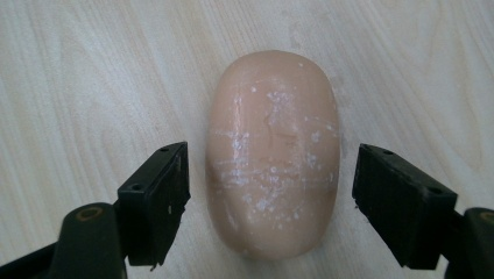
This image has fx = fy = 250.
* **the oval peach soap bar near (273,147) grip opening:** 6 cm
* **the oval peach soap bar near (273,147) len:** 9 cm
